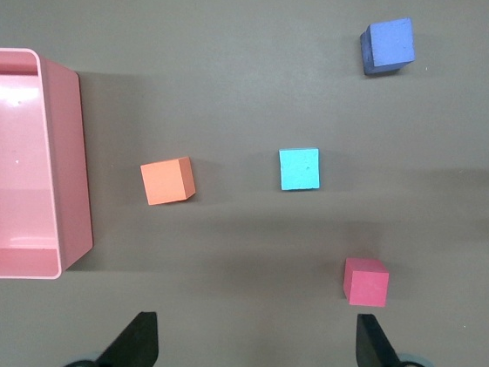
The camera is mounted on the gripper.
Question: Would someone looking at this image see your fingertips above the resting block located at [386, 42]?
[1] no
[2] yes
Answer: [1]

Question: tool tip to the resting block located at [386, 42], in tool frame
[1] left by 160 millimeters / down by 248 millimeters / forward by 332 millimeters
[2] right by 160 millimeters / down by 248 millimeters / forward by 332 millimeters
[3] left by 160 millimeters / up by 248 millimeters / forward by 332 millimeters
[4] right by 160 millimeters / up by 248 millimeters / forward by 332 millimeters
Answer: [4]

